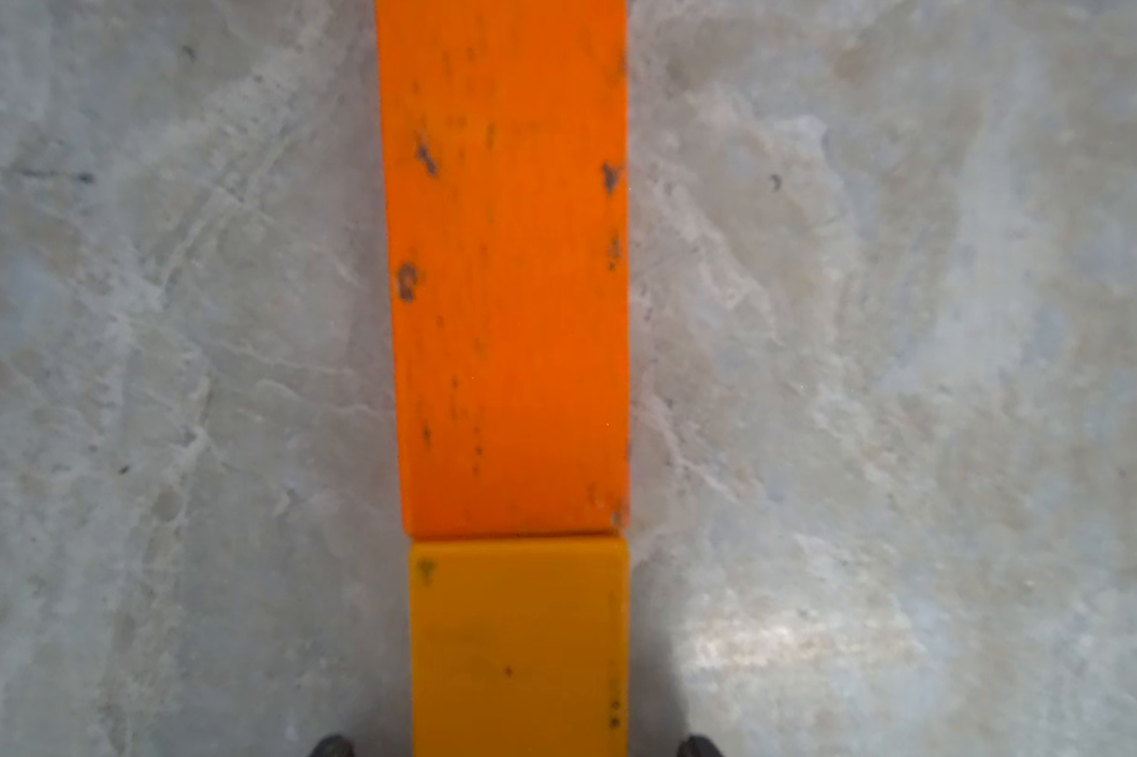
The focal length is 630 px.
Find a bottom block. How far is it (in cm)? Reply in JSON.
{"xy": [519, 660], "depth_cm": 8.1}
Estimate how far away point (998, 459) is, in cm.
9.3
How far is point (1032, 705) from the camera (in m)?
0.098
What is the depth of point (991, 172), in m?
0.088
